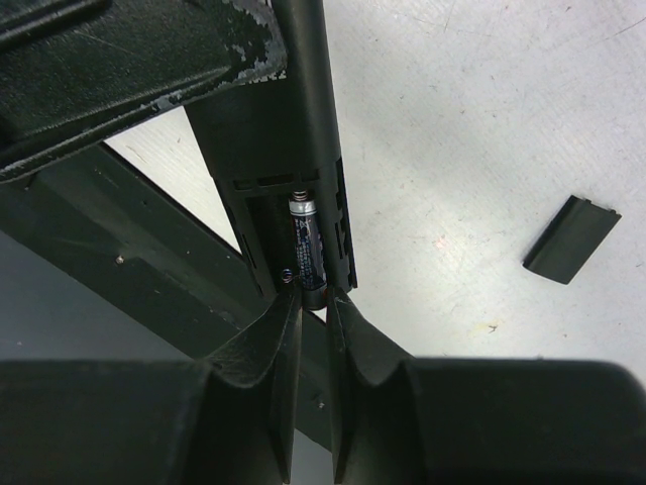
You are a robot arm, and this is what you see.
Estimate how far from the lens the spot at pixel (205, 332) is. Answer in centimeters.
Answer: 38
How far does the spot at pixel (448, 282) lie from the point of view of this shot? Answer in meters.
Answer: 0.32
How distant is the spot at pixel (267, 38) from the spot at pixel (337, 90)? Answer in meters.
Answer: 0.18
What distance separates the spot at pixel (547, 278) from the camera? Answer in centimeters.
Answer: 30
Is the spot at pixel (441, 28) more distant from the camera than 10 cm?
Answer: yes
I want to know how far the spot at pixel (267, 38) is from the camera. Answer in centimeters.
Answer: 8
